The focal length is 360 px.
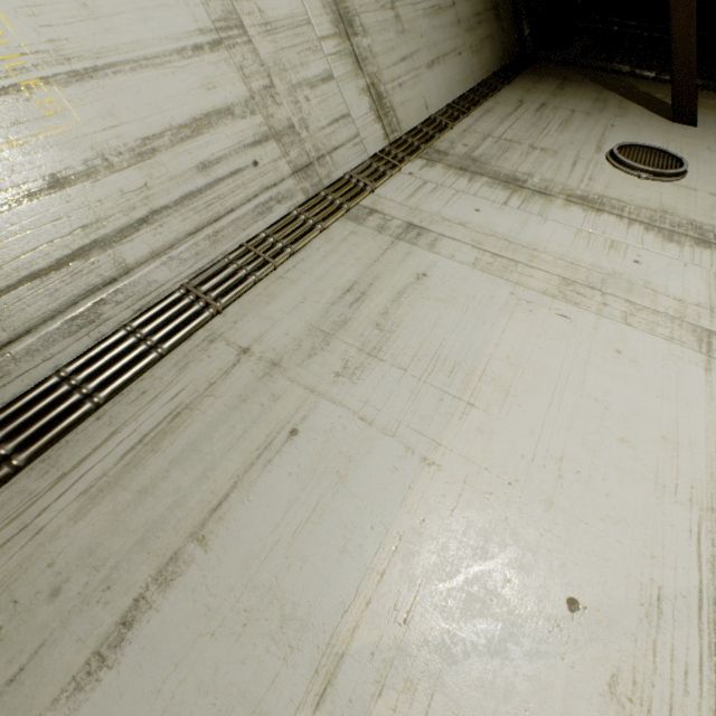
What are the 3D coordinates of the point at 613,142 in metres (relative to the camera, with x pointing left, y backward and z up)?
(-3.23, -4.52, 2.72)

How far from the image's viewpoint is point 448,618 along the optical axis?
1.38 meters

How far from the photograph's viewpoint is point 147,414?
187 centimetres

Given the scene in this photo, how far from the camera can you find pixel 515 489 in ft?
5.60

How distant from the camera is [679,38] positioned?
4570 mm

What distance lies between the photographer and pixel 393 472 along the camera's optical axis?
1732 millimetres

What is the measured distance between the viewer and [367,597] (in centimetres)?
141

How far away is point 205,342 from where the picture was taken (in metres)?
2.19

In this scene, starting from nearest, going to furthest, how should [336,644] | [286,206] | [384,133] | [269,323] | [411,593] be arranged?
[336,644] < [411,593] < [269,323] < [286,206] < [384,133]

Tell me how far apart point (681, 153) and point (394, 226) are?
13.5 ft

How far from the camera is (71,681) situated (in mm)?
1226

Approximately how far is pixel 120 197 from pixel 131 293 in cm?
58

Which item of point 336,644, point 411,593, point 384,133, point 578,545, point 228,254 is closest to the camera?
point 336,644

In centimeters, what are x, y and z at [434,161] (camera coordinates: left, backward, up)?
(-84, -394, 216)

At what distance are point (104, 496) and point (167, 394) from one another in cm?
55

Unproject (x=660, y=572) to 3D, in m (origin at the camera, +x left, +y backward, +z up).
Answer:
(-1.28, -1.51, -0.91)

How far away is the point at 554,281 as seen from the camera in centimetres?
271

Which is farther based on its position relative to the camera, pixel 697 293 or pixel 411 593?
pixel 697 293

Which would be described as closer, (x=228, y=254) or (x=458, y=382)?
(x=458, y=382)

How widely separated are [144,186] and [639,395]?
10.7ft

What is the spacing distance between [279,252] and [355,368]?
3.90ft

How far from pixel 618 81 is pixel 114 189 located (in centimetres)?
835
